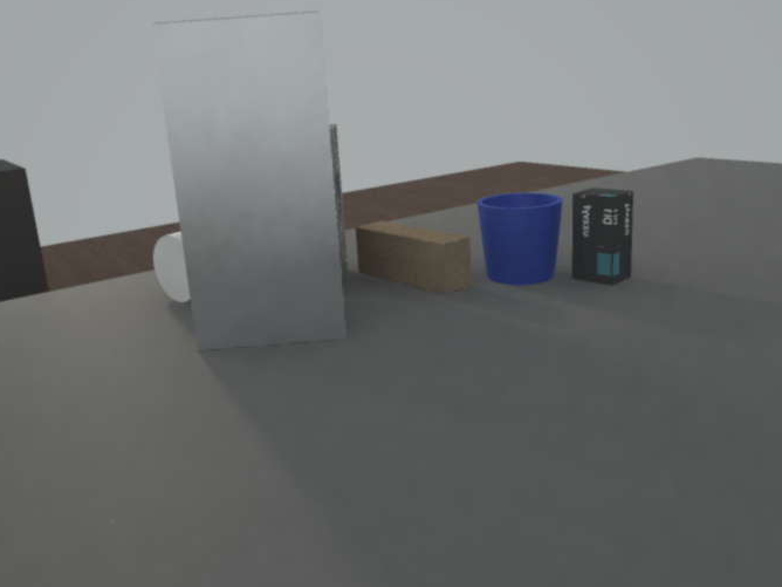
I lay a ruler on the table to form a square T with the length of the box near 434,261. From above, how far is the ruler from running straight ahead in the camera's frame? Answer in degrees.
48°
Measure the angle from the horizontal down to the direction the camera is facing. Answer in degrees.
17°
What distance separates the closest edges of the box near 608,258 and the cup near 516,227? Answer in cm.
0.8 centimeters
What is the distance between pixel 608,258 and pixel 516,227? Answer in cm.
7.3 centimeters
